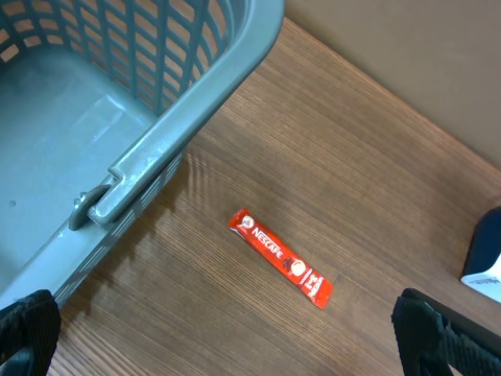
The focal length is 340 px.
Along the tool's pointing axis, how far past the tip is the grey basket @ <50, 88>?
a) 35.6 centimetres b) 19.6 centimetres
a) 35.6 centimetres
What distance along the pointing axis separates the jaws from the slim red foil snack stick @ <316, 287>?
a) 16.4 centimetres b) 25.3 centimetres
b) 25.3 centimetres
How should I move — left/right, up/down — so the gripper aims at the grey basket @ <50, 88>?
a) left: 21.9 centimetres, up: 0.0 centimetres b) right: 21.9 centimetres, up: 0.0 centimetres
a) left: 21.9 centimetres, up: 0.0 centimetres
What side-to-side motion aligns the claw with the slim red foil snack stick @ <316, 287>?
a) right: 11.0 centimetres b) left: 11.0 centimetres
a) right: 11.0 centimetres
